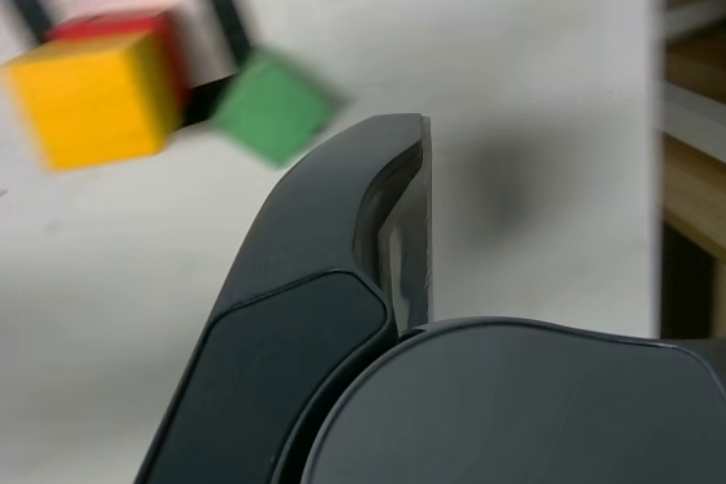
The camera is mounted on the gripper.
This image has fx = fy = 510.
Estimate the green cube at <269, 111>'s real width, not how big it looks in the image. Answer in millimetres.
46 mm
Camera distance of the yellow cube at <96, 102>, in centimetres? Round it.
19 cm
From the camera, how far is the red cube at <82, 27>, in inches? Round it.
8 in
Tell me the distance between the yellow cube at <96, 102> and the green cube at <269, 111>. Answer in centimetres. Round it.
7 cm
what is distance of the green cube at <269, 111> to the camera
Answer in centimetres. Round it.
24 cm
